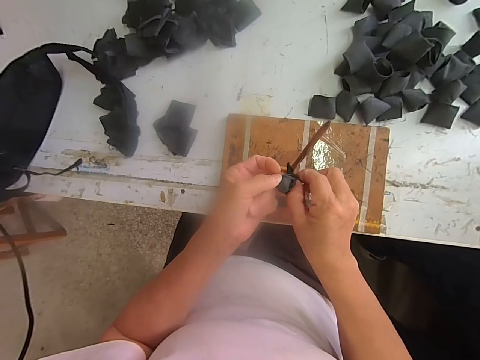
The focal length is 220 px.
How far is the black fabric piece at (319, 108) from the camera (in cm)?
38.5
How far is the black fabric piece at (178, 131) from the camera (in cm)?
41.8
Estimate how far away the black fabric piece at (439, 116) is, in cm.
36.7
